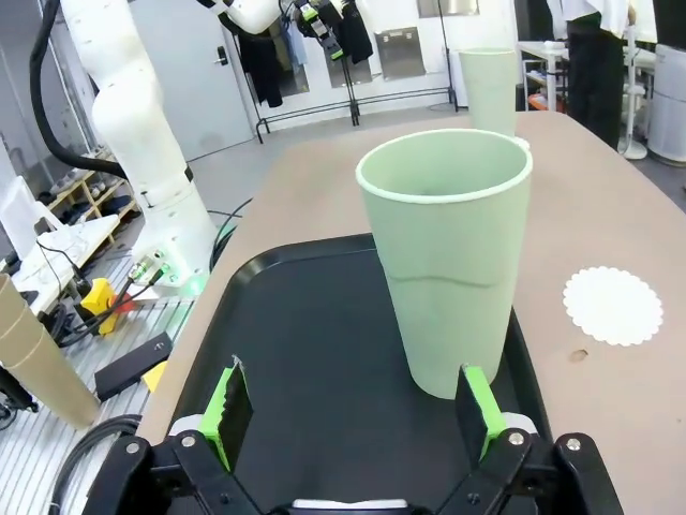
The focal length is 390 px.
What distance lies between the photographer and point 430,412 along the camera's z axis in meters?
0.242

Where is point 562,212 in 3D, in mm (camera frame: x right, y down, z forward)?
(243, -63, 395)

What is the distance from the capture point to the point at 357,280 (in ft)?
1.203

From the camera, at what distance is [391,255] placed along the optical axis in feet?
0.603

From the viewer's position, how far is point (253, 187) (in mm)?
2818

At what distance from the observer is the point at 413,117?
340.4 cm

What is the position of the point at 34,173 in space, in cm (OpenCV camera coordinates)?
(-255.9, -77.7, 236.9)

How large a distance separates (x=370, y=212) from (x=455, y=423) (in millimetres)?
148

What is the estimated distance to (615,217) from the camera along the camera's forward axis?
0.370 meters

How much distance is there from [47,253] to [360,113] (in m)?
3.462

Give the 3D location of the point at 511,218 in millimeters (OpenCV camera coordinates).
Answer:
(71, -22, 158)

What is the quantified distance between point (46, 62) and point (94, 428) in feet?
11.083

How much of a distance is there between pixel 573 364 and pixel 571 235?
169 mm

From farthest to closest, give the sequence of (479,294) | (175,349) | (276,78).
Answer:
(276,78) > (175,349) > (479,294)

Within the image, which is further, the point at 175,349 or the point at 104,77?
the point at 104,77

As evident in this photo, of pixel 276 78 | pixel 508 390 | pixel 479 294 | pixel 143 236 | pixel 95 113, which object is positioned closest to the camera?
pixel 479 294

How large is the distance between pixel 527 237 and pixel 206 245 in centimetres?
54.0

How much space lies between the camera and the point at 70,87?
2.463 meters

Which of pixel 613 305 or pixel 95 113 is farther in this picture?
pixel 95 113

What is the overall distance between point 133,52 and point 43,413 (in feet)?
2.065

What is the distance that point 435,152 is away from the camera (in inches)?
8.31

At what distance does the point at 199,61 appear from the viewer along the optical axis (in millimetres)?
3339
